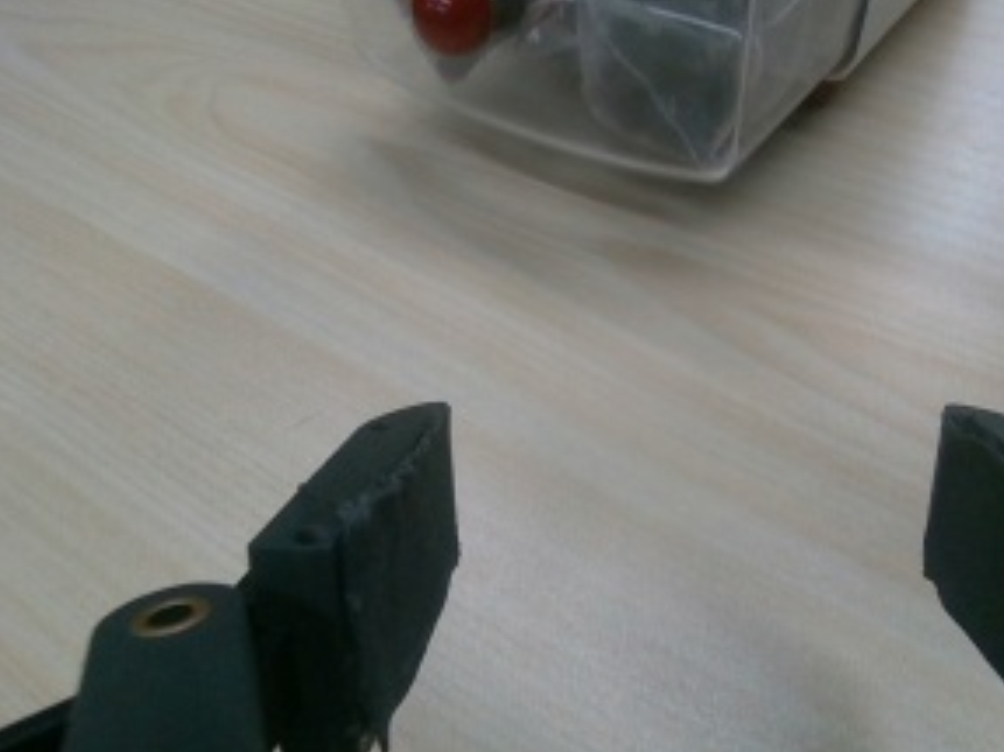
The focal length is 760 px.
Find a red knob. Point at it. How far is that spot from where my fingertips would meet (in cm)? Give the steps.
Where the fingertips would meet: at (681, 442), depth ≈ 11.2 cm
Red knob: at (446, 22), depth ≈ 15.6 cm
Forward = object depth - fingertip depth = 15.6 - 11.2 = 4.4 cm
Right of the fingertips ≈ -4.5 cm
Down from the fingertips ≈ -8.4 cm
Total distance = √(forward² + right² + down²) = √(4.4² + (-4.5)² + (-8.4)²) = 10.5 cm
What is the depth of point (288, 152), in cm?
22.7
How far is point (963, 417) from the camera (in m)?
0.09
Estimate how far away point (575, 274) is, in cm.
19.2
